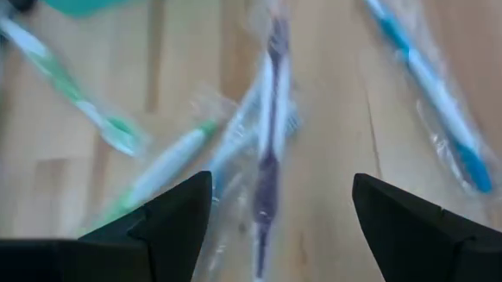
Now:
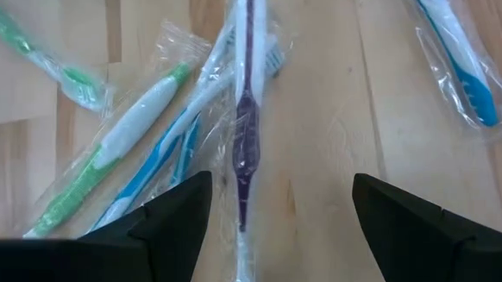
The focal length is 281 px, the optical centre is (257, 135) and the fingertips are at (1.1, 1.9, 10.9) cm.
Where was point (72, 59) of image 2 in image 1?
[114, 108]
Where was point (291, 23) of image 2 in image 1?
[309, 93]
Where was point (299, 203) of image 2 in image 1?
[310, 252]
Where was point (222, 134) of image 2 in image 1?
[244, 185]
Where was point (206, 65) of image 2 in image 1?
[233, 121]
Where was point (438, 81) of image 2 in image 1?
[437, 150]
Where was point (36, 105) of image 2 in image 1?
[75, 146]
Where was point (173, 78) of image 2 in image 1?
[202, 132]
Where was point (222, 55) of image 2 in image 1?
[247, 114]
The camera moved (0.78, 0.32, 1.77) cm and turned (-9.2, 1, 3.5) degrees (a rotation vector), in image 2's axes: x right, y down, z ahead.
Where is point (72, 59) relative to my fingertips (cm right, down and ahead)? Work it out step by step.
In image 1: (114, 108)
Lens distortion: small
Without the rotation = (114, 108) rotated by (9.2, -1, -3.5) degrees = (101, 70)
Parallax in x = 101 − 72 = 29 px
Pixels from centre = 101 − 257 = -156 px
Depth = (focal length × move right − pixels from centre × move ahead) ÷ parallax = (281 × 0.78 − (-156) × 1.77) ÷ 29 = (219.18 − (-276.12)) ÷ 29 = 495.3 ÷ 29 = 17.1 cm
Right of the camera ≈ -11.4 cm
Down from the camera ≈ -4.7 cm
Offset = (right, down, depth) − fingertips = (-11.4, -4.7, 17.1) − (1.1, 1.9, 10.9) = (-12.5, -6.6, 6.2) cm
Between the fingers? no
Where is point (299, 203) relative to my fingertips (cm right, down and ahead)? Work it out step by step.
In image 1: (310, 252)
Lens distortion: small
Without the rotation = (310, 252) rotated by (9.2, -1, -3.5) degrees = (308, 199)
Parallax in x = 308 − 299 = 9 px, too small to triangulate
Depth by eye ≈ 12.9 cm
Right of the camera = (x − centre x) × depth ÷ focal length = (299 − 257) × 12.9 ÷ 281 = 1.9 cm
Down from the camera = (y − centre y) × depth ÷ focal length = (203 − 135) × 12.9 ÷ 281 = 3.1 cm
Offset = (right, down, depth) − fingertips = (1.9, 3.1, 12.9) − (1.1, 1.9, 10.9) = (0.8, 1.2, 2.0) cm
Between the fingers? no
